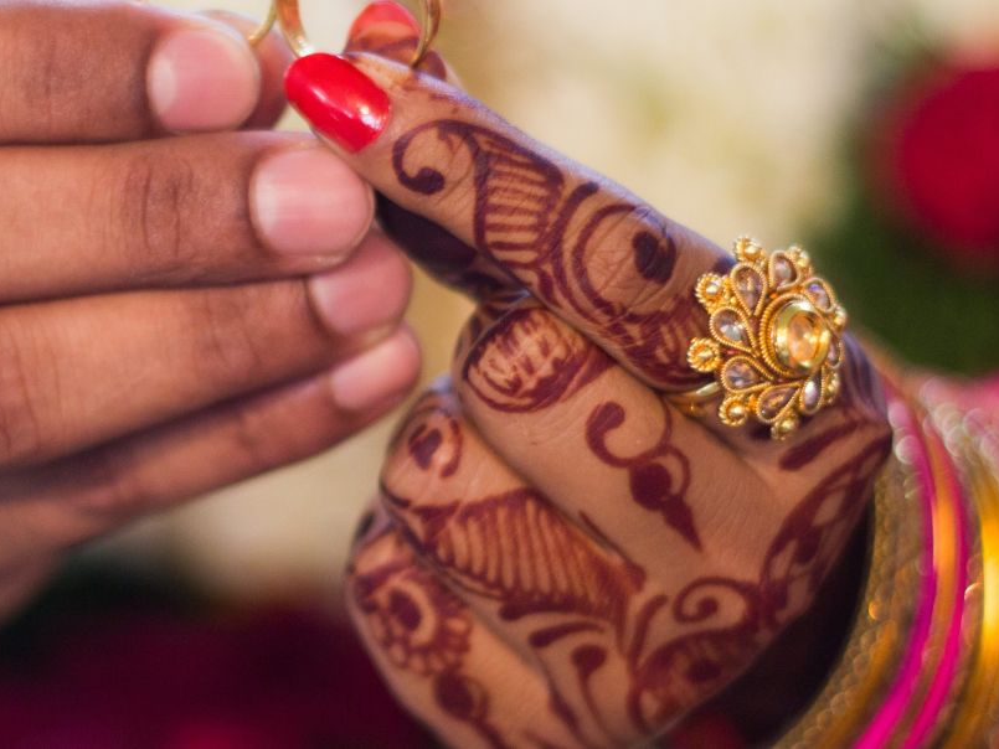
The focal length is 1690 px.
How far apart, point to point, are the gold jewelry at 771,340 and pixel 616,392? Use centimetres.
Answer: 2.1 centimetres.
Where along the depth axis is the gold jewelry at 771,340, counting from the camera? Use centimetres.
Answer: 22.2 centimetres.
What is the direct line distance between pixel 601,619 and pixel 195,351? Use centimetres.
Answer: 6.9 centimetres.
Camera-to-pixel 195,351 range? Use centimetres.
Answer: 24.5 centimetres.
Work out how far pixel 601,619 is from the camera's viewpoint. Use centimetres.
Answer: 23.9 centimetres.
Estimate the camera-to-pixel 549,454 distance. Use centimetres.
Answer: 22.8 centimetres.
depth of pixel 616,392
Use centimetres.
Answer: 22.6 centimetres.
